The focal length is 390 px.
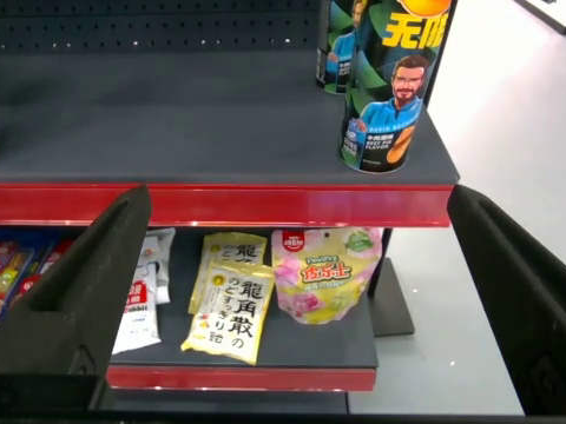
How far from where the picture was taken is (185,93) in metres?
0.467

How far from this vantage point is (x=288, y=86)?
18.94 inches

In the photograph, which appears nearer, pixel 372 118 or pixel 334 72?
pixel 372 118

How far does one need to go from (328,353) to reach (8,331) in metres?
0.707

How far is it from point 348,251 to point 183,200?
1.110 ft

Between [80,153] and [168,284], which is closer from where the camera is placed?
[80,153]

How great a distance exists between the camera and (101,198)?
0.351 m

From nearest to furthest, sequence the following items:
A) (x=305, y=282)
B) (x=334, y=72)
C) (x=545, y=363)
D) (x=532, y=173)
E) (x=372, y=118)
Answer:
(x=545, y=363)
(x=372, y=118)
(x=334, y=72)
(x=305, y=282)
(x=532, y=173)

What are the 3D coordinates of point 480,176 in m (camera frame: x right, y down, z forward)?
(0.963, -0.176, 1.895)

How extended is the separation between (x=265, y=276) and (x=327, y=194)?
1.493 feet

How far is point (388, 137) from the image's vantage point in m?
0.337

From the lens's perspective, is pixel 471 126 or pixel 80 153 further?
pixel 471 126

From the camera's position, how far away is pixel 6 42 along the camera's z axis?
54.3 cm

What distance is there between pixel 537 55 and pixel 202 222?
309.9cm

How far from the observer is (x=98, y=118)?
0.426 meters

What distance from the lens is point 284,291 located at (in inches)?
27.81

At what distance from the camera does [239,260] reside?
79.5 centimetres

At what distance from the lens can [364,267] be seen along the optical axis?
0.642 metres

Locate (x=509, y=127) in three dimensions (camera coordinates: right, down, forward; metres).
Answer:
(1.248, -0.465, 2.136)

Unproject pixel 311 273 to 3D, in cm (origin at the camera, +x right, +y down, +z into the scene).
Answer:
(4.8, 10.4, 64.5)

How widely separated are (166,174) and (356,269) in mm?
389

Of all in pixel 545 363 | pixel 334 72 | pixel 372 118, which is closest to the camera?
pixel 545 363

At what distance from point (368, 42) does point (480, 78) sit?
253.4cm
